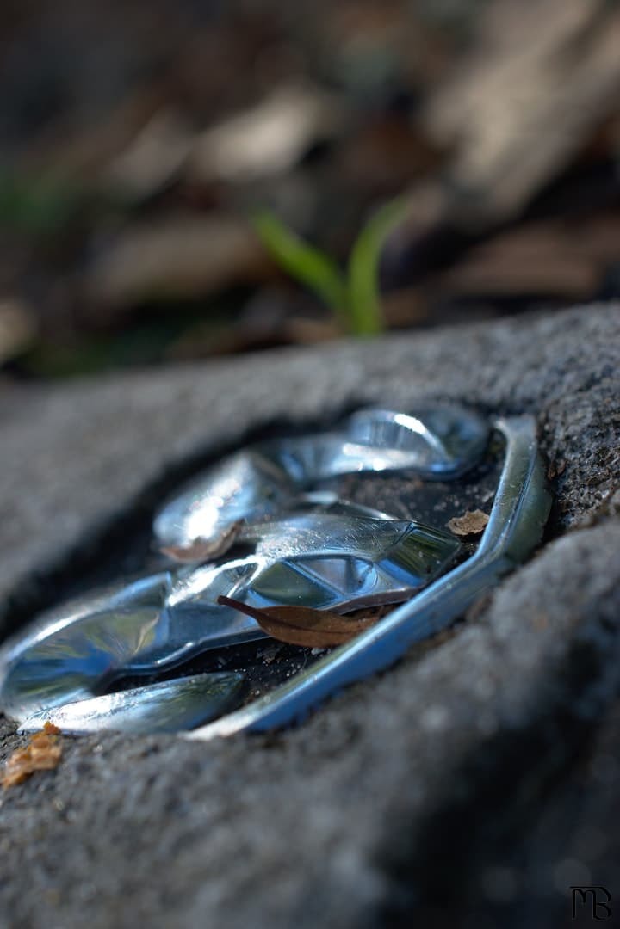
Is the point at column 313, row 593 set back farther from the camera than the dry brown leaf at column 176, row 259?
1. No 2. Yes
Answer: 1
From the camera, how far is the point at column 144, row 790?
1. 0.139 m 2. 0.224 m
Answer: 1
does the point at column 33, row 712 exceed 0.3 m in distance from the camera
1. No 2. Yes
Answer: 1
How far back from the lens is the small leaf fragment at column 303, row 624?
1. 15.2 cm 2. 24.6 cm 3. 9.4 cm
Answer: 1
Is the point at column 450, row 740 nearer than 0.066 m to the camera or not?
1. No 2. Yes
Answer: 1
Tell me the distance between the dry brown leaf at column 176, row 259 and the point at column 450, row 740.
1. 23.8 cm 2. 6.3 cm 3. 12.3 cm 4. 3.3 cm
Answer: 1
